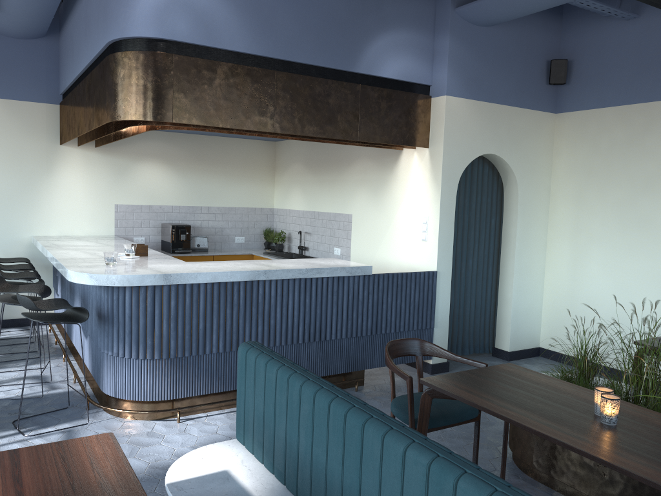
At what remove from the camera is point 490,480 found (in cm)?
153

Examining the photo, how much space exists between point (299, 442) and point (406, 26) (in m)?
4.20

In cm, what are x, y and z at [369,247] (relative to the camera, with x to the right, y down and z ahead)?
(44, -1, 646)

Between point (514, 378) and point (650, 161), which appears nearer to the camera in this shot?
point (514, 378)

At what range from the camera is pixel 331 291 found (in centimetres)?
488

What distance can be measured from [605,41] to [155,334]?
5071mm

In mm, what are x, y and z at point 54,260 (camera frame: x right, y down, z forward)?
(-2327, 106, 4826)

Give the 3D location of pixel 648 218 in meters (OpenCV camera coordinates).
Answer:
(2.98, -0.28, 5.37)

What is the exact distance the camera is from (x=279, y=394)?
2457 mm

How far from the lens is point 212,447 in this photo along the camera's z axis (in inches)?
110

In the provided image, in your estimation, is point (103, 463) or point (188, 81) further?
point (188, 81)

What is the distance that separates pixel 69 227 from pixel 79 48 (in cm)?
243

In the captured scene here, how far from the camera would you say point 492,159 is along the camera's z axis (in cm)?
598

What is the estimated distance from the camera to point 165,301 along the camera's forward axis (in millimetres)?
4150

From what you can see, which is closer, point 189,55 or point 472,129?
point 189,55

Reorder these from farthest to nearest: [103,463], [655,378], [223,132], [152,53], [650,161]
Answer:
[650,161] > [223,132] > [152,53] > [655,378] > [103,463]

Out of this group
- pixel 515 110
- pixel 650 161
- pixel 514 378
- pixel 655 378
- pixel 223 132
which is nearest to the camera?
pixel 514 378

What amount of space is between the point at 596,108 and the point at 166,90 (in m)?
4.22

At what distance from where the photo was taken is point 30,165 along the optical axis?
268 inches

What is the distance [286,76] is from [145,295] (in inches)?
82.3

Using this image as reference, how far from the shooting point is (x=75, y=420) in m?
4.17

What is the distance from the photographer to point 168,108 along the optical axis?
425 centimetres

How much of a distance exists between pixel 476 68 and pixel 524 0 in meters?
0.83
